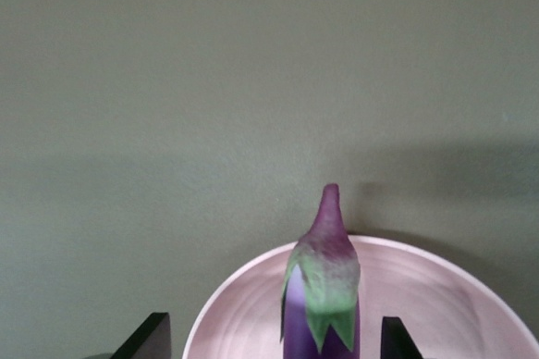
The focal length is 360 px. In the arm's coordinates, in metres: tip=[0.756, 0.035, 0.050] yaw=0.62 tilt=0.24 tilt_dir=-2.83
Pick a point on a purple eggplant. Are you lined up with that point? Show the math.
Purple eggplant: pixel (319, 298)
Spot straight below the gripper: (278, 333)
Offset right in the picture ~ 0.021 m
Offset up in the picture ~ 0.019 m
Picture right, in the arm's axes = (cos(yaw), sin(yaw)) = (cos(0.62), sin(0.62)) = (0.814, 0.581)
Picture up, in the arm's axes = (-sin(yaw), cos(yaw)) = (-0.581, 0.814)
Move = offset right * picture right + offset up * picture up = 0.021 * (0.814, 0.581) + 0.019 * (-0.581, 0.814) = (0.006, 0.028) m
Target = tip + move = (0.756, 0.035) + (0.006, 0.028) = (0.762, 0.063) m
Distance to move = sqrt(0.006**2 + 0.028**2) = 0.029 m
Lined up (within 0.02 m)? 0.029 >= 0.02, so no
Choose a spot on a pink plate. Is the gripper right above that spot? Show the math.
Pink plate: pixel (459, 324)
Spot straight below the gripper: (278, 333)
Offset right in the picture ~ 0.087 m
Offset up in the picture ~ -0.006 m, after correcting for the viewing angle (in raw pixels, the point is above the landing spot)
Picture right, in the arm's axes = (cos(yaw), sin(yaw)) = (cos(0.62), sin(0.62)) = (0.814, 0.581)
Picture up, in the arm's axes = (-sin(yaw), cos(yaw)) = (-0.581, 0.814)
Move = offset right * picture right + offset up * picture up = 0.087 * (0.814, 0.581) + (-0.006) * (-0.581, 0.814) = (0.074, 0.046) m
Target = tip + move = (0.756, 0.035) + (0.074, 0.046) = (0.830, 0.081) m
Distance to move = sqrt(0.074**2 + 0.046**2) = 0.087 m
Lined up (within 0.02 m)? 0.087 >= 0.02, so no
